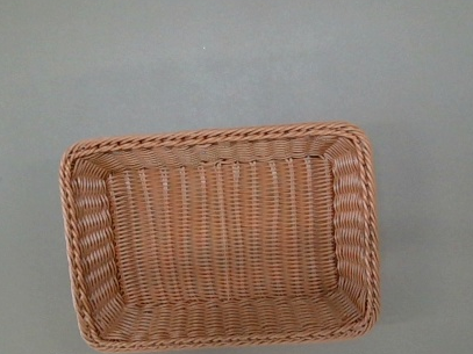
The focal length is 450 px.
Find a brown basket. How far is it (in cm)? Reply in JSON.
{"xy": [213, 237], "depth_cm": 55.4}
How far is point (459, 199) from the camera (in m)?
0.55
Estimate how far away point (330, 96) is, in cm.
54.0
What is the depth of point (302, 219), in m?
0.55
